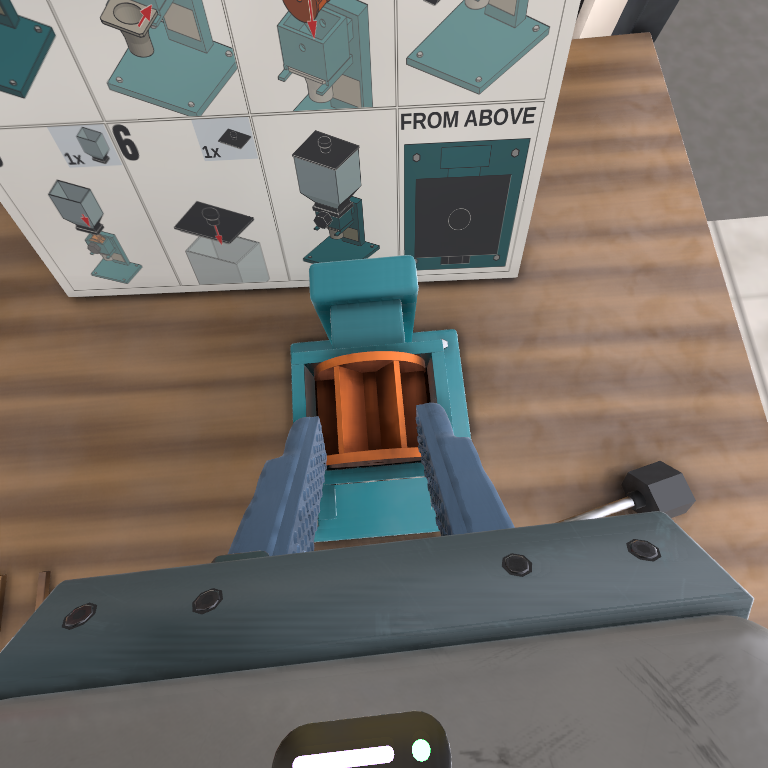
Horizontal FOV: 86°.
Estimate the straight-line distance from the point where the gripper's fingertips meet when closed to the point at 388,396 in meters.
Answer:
0.028

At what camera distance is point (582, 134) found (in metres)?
0.418

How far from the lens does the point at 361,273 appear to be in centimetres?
22.4

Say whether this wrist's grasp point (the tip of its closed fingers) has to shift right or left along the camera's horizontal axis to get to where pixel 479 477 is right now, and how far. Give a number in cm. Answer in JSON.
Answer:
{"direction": "right", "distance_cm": 3.1}

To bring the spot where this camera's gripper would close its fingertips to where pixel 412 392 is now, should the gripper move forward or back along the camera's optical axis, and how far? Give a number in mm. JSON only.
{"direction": "forward", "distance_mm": 40}

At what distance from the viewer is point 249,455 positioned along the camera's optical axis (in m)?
0.352

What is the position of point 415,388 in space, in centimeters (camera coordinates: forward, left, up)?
(20.3, -1.6, -0.2)

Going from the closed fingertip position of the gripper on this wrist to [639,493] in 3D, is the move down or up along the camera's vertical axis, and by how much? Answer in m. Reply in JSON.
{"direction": "down", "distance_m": 0.065}

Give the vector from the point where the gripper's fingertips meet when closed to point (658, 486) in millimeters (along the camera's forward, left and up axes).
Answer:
(141, -209, -57)

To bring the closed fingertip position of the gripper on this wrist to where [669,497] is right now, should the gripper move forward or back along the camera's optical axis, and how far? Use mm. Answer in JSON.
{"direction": "forward", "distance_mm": 139}

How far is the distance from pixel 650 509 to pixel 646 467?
0.032m

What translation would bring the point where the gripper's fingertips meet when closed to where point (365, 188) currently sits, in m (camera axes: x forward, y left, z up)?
(0.155, 0.009, 0.171)

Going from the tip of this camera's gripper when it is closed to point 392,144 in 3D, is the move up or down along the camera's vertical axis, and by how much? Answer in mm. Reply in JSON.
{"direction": "up", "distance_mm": 192}

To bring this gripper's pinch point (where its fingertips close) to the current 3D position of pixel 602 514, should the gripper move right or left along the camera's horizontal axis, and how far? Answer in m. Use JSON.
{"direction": "right", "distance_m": 0.173}

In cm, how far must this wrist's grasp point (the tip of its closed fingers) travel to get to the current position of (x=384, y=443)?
2.7

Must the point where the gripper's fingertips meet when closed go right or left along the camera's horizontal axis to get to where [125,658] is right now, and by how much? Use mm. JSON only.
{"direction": "left", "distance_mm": 31}

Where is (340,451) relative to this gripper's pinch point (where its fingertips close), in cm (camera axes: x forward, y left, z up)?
(1.3, 1.3, -1.0)

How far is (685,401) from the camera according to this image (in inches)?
13.92

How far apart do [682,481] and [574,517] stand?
0.082 m

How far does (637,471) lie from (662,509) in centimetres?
3.2
